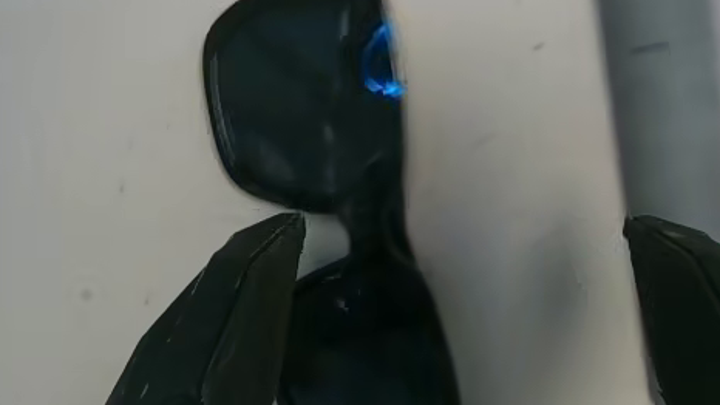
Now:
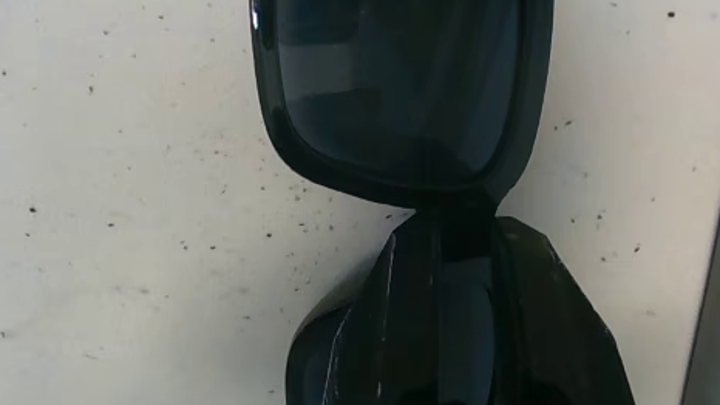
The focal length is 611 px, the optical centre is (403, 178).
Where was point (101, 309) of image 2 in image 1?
hidden
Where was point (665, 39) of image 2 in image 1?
[529, 66]
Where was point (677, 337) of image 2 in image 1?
[618, 295]
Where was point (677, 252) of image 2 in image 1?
[594, 224]
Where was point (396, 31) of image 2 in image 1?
[334, 99]
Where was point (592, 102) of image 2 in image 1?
[491, 123]
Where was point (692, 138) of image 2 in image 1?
[574, 133]
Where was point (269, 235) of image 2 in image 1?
hidden
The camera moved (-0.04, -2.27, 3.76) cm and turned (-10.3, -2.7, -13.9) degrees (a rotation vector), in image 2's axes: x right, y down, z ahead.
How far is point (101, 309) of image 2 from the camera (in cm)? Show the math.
Match in image 1: hidden, so can't triangulate
Depth by eye ≈ 13.4 cm
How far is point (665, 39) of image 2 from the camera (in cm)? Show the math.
Match in image 1: (529, 66)
Lens distortion: small
Corrected for the turn = (529, 66) rotated by (10.3, 2.7, 13.9) degrees = (604, -14)
Disparity in x = 604 - 665 = -61 px
Pixels from centre = 604 - 403 = 201 px
Depth = (focal length * move right - pixels from centre * move ahead) / disparity = (611 * (-0.04) - 201 * 3.76) / (-61) = (-24.44 - 755.76) / (-61) = -780.2 / (-61) = 12.8 cm
